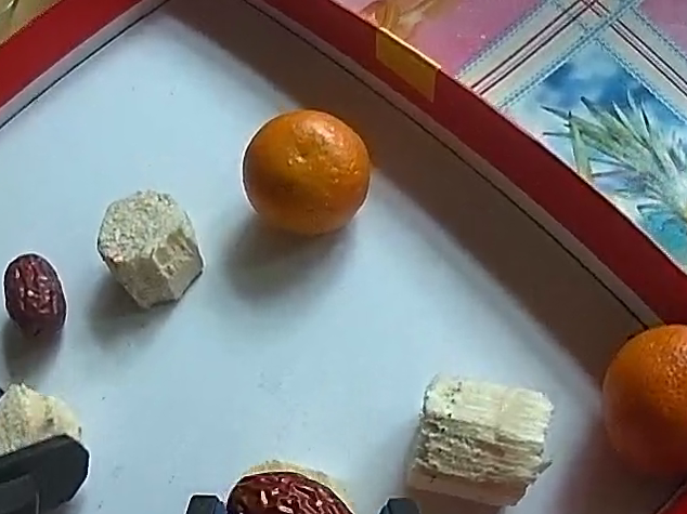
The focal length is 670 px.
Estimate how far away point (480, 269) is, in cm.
17.2
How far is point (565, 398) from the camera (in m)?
0.155
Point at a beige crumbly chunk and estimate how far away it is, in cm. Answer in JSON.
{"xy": [150, 249], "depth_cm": 17.3}
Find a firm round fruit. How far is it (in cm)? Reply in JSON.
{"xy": [306, 166], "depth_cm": 16.3}
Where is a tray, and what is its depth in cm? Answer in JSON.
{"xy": [480, 259], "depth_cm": 17.3}
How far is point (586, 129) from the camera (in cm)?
18.6
